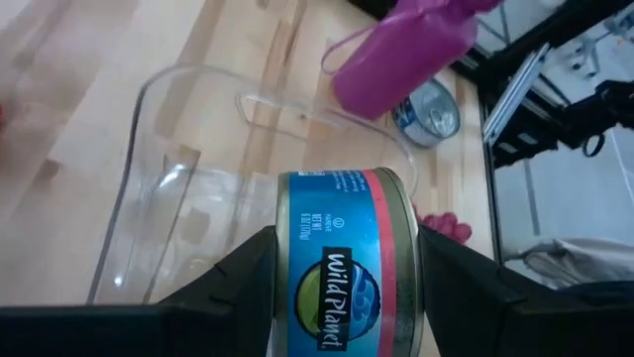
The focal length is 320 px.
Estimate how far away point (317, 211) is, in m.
0.100
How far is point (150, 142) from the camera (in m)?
0.240
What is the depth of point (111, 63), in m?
0.245
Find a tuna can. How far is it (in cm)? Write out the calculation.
Pixel: (349, 297)
Edges: (278, 262), (419, 262)
Size in the image = 419 - 278 = 141 px
Physical size ≈ 4.2 cm
Depth = focal length * physical size / size in the image = 320 * 4.2 / 141 = 9.5 cm
